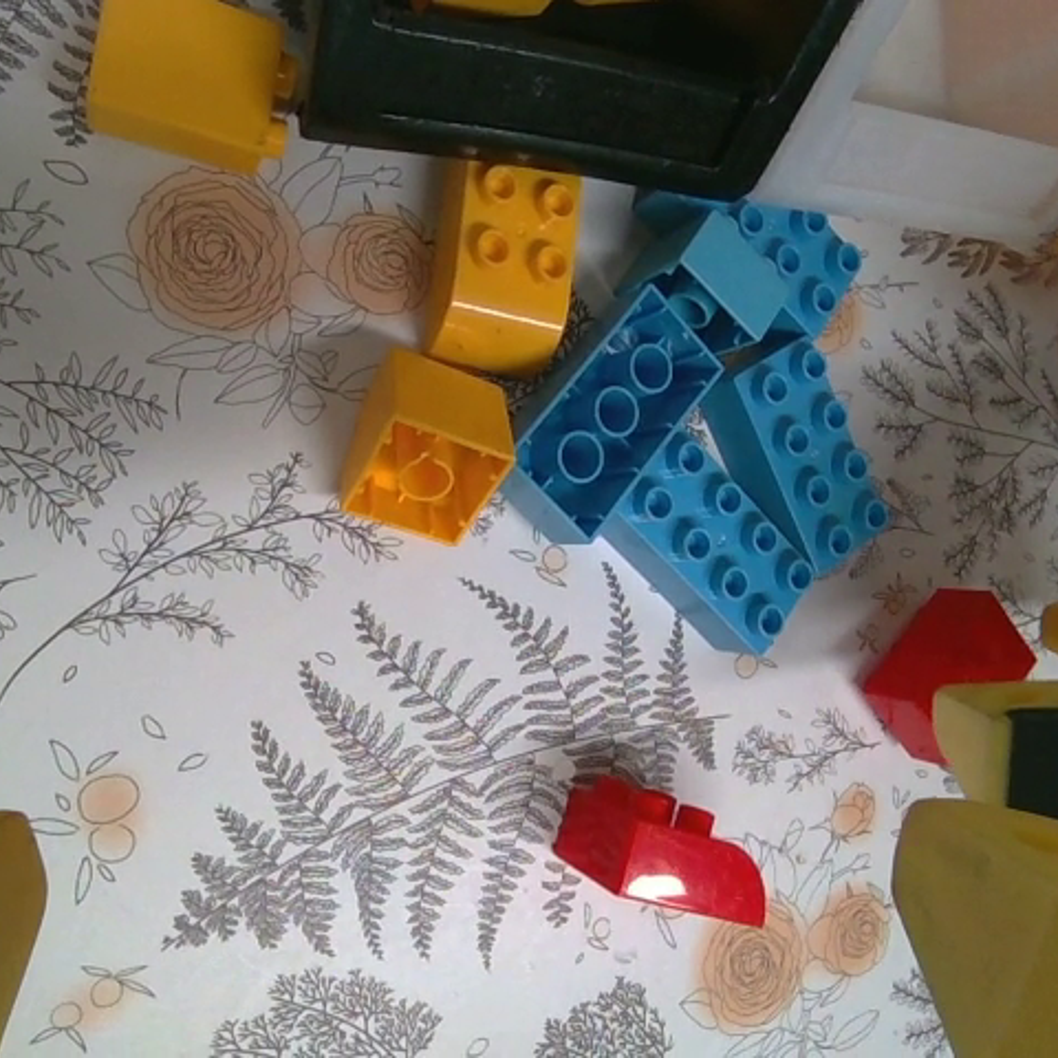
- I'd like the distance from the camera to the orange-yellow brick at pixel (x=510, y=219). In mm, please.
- 212 mm
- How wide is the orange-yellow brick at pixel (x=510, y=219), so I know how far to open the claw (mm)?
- 34 mm
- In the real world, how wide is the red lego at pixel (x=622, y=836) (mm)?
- 26 mm
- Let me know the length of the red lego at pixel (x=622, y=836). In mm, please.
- 53 mm
